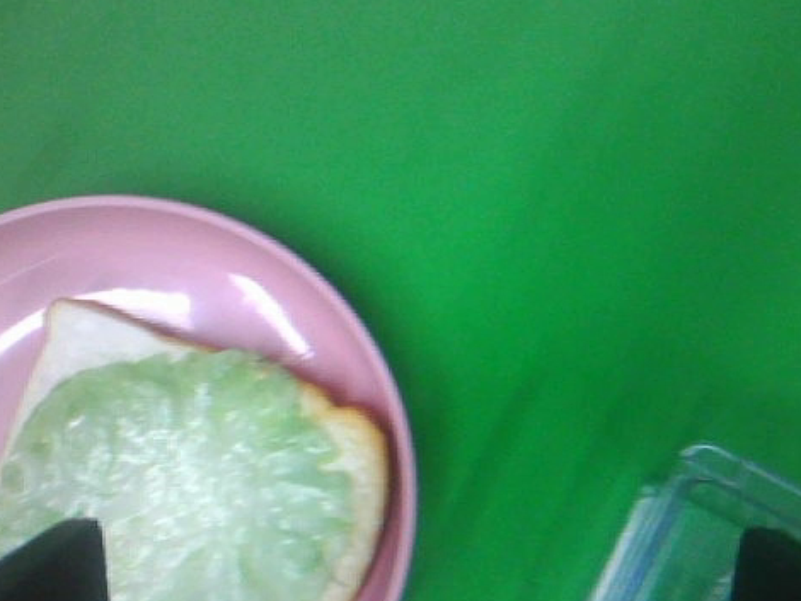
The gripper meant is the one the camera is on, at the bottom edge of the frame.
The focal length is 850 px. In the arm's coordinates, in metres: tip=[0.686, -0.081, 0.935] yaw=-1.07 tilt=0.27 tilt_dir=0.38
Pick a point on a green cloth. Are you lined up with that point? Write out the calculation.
Green cloth: pixel (636, 223)
Spot straight below the gripper: (398, 411)
Error right in the picture ≈ 0.095 m
Error up in the picture ≈ 0.068 m
Picture right, in the arm's axes = (cos(yaw), sin(yaw)) = (cos(-1.07), sin(-1.07)) = (0.480, -0.877)
Picture up, in the arm's axes = (-sin(yaw), cos(yaw)) = (0.877, 0.480)
Move = error right × picture right + error up × picture up = 0.095 × (0.480, -0.877) + 0.068 × (0.877, 0.480) = (0.105, -0.051) m
New position = tip + move = (0.686, -0.081) + (0.105, -0.051) = (0.791, -0.132) m
Length of the move = √(0.105² + (-0.051)²) = 0.117 m
Lined up (within 0.02 m)? 0.117 ≥ 0.02, so no
